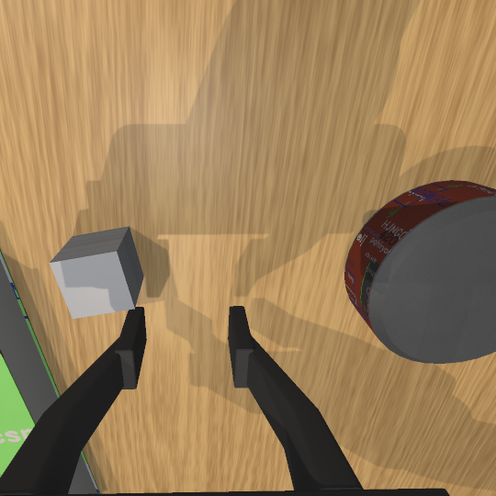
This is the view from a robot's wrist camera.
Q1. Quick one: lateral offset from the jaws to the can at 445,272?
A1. Right 11 cm

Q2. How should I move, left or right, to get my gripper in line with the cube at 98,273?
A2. Left

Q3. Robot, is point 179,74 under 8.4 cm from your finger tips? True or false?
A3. False

